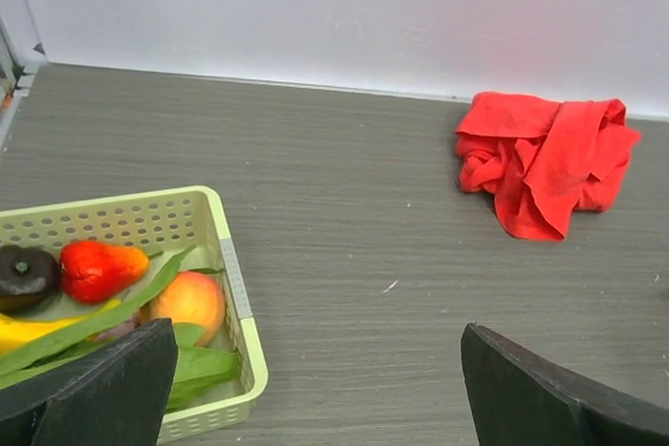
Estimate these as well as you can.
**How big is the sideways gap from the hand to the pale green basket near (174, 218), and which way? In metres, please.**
left 0.142 metres

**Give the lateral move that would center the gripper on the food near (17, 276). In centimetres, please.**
left 25.4 centimetres

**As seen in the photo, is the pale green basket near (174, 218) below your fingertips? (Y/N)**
N

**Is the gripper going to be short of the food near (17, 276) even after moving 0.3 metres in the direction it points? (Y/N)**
N

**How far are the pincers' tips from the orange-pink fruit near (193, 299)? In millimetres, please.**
about 268 millimetres

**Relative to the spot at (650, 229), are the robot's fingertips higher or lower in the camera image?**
lower

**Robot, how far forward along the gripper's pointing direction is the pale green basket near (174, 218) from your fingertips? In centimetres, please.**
about 25.2 centimetres

